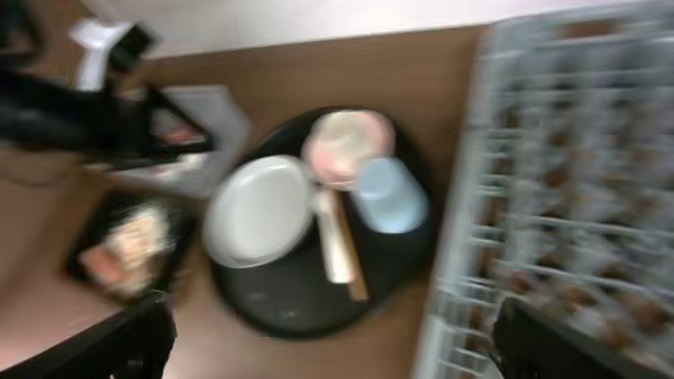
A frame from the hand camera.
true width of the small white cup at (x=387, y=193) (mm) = 81
